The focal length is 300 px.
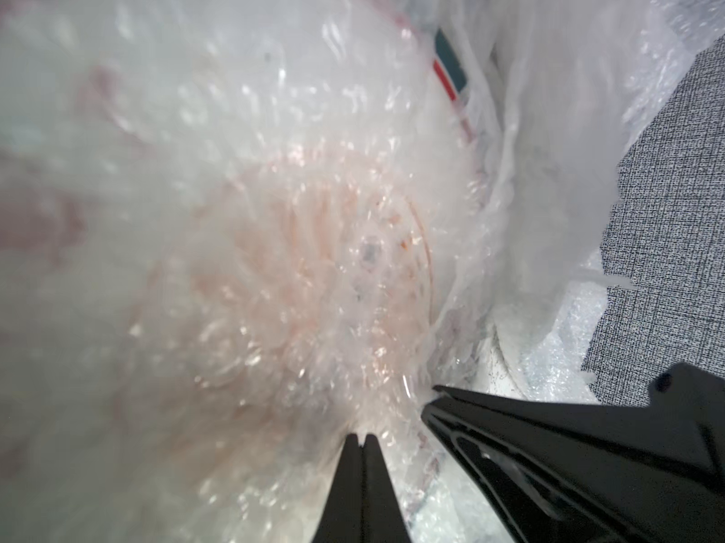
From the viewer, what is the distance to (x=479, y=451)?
0.362 feet

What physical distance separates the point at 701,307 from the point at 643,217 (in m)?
0.167

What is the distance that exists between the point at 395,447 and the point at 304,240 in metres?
0.097

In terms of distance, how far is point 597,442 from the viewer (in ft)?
0.279

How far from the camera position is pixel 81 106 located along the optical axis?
1.80 inches

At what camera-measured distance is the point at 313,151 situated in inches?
2.80

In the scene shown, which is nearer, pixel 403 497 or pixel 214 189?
pixel 214 189

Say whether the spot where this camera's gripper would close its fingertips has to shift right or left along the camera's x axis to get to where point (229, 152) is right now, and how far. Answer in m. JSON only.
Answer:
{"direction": "left", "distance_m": 0.024}

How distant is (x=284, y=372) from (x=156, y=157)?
0.053m

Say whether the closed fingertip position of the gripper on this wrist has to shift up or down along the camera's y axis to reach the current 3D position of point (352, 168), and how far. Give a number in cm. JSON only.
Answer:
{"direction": "up", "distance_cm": 7.7}

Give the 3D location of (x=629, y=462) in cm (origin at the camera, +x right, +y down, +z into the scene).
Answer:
(6.8, 4.6, 7.9)

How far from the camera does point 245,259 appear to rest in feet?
0.218

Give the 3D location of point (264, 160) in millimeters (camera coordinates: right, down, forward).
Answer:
(-21, -22, 64)

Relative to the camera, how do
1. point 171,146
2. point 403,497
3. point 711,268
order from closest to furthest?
point 171,146 < point 403,497 < point 711,268

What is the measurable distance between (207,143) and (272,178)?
0.046 ft

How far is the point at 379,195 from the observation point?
8.9 centimetres

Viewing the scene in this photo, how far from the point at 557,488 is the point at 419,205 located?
3.44 inches

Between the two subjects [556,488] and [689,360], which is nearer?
[556,488]

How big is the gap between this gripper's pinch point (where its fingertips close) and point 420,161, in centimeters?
8.6

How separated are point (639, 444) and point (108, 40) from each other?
0.140 meters

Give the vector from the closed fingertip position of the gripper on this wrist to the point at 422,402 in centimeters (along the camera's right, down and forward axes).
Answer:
(2.9, 0.1, 3.7)

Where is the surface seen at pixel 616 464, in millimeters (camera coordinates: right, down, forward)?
(65, 47, 80)

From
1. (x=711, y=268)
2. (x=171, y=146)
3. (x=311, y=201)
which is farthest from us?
(x=711, y=268)

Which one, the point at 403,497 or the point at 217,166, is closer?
the point at 217,166

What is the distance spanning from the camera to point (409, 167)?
0.309 feet

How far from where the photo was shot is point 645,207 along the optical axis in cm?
56.9

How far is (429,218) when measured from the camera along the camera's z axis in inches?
4.17
